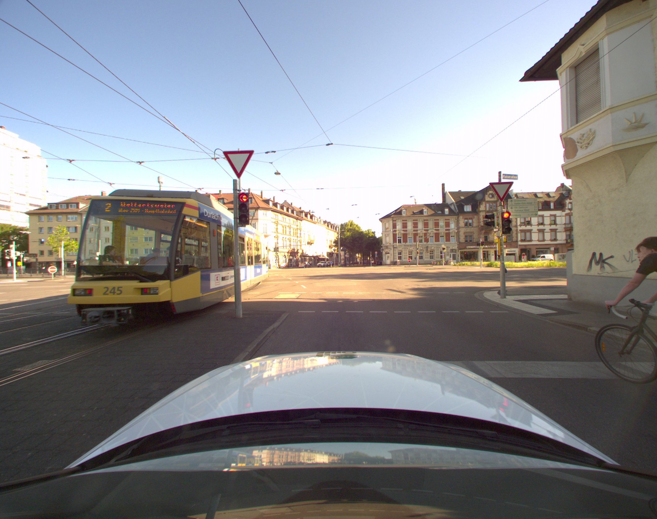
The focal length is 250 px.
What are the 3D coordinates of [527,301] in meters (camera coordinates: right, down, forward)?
(6.28, 1.40, 7.93)

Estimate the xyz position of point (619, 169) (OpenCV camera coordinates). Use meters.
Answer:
(7.20, -2.21, 6.19)

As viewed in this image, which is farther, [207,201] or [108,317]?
[207,201]

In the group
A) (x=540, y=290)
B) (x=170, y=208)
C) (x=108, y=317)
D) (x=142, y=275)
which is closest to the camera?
(x=108, y=317)

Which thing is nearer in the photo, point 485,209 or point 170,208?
point 170,208

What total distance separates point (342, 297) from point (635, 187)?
8385 millimetres

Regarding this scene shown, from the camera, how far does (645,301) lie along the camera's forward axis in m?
2.98

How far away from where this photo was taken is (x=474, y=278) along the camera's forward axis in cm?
1653

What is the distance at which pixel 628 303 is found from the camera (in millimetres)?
2992

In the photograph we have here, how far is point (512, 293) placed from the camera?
962cm

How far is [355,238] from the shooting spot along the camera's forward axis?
229 ft

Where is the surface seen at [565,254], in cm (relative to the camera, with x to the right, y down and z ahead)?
(734, -10, 775)

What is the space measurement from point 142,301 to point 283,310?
3362 mm

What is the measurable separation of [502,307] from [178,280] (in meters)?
8.78

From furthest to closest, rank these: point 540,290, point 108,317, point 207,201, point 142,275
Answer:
point 540,290 → point 207,201 → point 142,275 → point 108,317

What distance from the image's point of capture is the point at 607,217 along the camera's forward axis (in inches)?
259

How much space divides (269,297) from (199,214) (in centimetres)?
429

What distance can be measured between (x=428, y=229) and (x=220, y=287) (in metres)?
56.9

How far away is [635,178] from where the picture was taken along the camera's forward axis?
594 cm

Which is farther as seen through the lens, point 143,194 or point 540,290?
point 540,290

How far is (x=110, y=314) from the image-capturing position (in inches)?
171

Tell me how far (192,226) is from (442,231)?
57031 mm

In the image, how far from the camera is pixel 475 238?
57.2m
